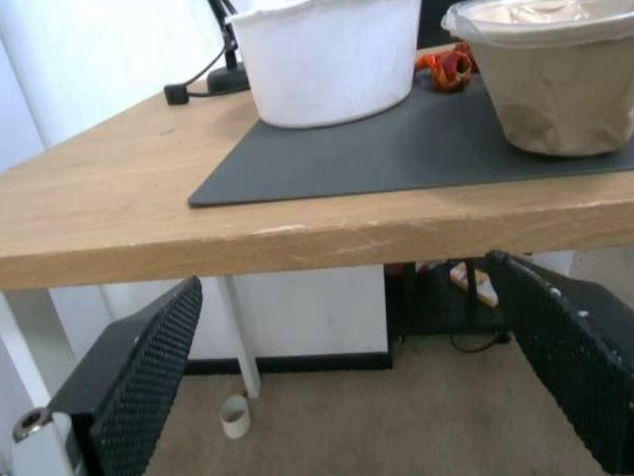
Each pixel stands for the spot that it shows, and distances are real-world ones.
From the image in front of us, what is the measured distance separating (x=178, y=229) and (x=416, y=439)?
0.887m

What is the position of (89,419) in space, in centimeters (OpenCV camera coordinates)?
(-4.5, 2.7, 6.6)

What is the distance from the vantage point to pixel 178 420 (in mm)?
1079

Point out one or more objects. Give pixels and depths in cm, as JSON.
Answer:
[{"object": "white bowl", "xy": [330, 57], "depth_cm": 31.4}]

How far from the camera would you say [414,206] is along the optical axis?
0.203 m

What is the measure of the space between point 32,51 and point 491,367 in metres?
1.422

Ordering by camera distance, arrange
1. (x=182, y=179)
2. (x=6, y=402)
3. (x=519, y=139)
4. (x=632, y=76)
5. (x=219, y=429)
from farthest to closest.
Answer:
1. (x=219, y=429)
2. (x=6, y=402)
3. (x=182, y=179)
4. (x=519, y=139)
5. (x=632, y=76)

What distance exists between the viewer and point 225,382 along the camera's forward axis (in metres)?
1.157

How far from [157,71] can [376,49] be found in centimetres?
68.5

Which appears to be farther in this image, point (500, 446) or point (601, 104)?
point (500, 446)

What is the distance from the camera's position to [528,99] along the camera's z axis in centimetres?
19.5

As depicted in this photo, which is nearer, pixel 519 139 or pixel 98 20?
pixel 519 139

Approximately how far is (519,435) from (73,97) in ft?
4.378

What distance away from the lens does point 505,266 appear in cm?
10.4

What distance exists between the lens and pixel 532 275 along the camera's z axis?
0.093 m

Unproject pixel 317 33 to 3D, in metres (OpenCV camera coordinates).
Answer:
(0.001, -0.135, 0.303)

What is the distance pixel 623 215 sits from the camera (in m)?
0.176

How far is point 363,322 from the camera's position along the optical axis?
1.072 meters
